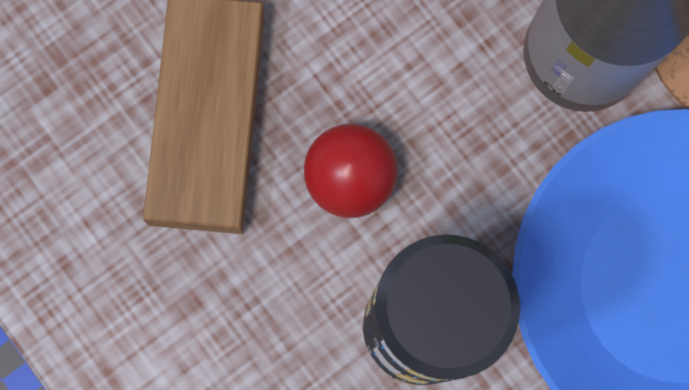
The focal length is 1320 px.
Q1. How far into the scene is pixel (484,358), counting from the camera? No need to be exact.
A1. 475 mm

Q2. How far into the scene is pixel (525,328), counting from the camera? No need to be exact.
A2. 587 mm

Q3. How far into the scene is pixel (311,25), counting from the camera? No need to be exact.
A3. 632 mm

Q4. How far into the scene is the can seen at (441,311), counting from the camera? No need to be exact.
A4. 477 mm

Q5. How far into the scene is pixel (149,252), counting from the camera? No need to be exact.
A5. 613 mm

